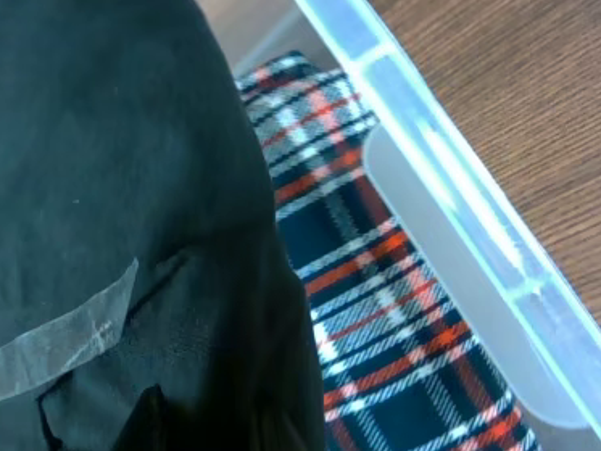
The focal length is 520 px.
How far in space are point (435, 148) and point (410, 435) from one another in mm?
134

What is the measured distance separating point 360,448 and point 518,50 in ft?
0.538

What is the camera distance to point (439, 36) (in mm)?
225

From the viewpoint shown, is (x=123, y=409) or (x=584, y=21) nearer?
(x=123, y=409)

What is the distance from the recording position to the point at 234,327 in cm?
9.1

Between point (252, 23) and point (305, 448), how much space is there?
0.226 metres

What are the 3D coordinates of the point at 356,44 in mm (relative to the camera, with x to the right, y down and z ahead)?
(11, -36, 105)

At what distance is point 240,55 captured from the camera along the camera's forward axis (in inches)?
10.20

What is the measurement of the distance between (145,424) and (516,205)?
19.2cm

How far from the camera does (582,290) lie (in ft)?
0.737

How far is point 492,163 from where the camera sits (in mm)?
227

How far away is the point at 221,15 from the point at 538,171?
0.162 metres

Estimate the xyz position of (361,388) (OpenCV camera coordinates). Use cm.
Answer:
(2.2, 6.1, 20.2)

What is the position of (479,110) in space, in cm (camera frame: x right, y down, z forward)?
(7.1, -4.7, 22.5)

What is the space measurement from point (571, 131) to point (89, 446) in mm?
201

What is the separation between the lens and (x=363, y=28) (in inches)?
4.14

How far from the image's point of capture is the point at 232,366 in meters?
0.087

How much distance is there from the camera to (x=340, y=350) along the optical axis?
20.2 centimetres

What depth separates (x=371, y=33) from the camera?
0.106m
